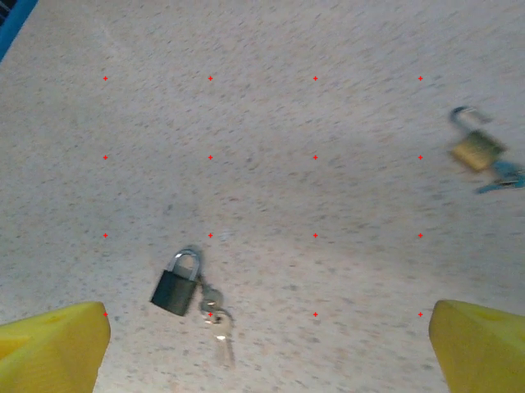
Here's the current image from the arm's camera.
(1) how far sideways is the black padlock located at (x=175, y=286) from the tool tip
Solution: left by 7.1 cm
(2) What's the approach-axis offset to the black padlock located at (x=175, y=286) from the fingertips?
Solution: 12.8 cm
